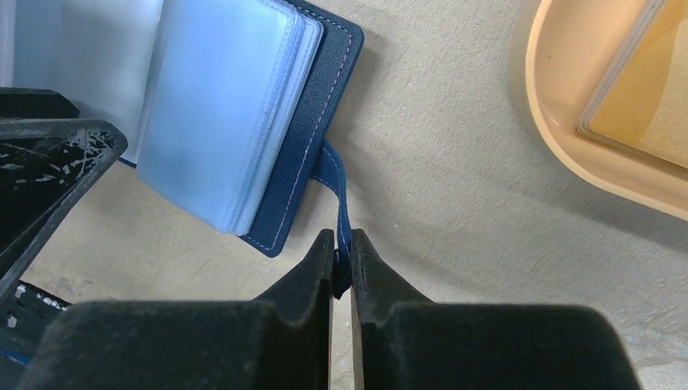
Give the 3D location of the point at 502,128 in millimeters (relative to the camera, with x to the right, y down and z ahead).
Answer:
(61, -25, 141)

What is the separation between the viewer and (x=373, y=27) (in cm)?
14.0

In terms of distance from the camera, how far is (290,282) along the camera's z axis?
0.298 feet

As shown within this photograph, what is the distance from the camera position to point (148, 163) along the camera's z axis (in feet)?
0.535

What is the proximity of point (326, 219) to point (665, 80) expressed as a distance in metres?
0.131

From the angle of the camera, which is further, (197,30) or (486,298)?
(486,298)

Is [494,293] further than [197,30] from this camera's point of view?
Yes

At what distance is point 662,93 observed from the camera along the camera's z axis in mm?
113

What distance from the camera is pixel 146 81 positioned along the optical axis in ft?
0.514

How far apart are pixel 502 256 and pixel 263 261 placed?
11.3cm

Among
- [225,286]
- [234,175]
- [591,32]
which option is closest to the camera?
[591,32]

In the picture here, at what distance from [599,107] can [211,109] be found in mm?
139

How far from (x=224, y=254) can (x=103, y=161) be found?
0.266 ft

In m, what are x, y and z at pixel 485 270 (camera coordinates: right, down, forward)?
(0.062, 0.033, 0.161)

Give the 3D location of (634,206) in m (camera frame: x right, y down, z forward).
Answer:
(0.111, 0.004, 0.138)

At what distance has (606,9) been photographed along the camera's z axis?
11.9 centimetres

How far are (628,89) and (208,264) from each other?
19.5 cm

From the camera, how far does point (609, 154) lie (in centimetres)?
12.7

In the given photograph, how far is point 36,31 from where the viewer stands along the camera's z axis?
0.159m

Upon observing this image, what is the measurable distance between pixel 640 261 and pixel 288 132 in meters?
0.149

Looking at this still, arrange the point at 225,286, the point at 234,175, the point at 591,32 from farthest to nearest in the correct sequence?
the point at 225,286 → the point at 234,175 → the point at 591,32

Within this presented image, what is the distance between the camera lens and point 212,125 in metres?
0.149

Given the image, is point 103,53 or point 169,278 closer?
point 103,53
